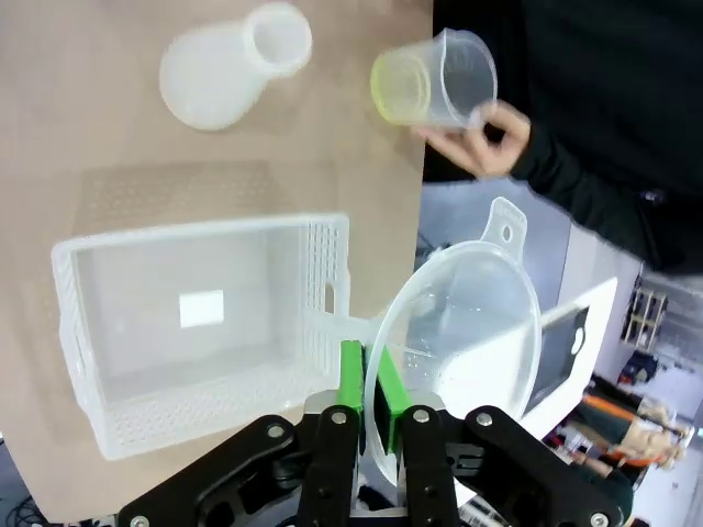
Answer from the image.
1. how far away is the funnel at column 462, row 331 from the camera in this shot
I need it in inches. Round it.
8
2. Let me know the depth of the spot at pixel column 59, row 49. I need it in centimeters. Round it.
25
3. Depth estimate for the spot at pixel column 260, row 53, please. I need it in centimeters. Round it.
23
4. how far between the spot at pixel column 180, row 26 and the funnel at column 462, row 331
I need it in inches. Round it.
15
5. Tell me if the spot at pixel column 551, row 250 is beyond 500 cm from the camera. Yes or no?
no
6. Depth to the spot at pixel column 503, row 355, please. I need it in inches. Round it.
8
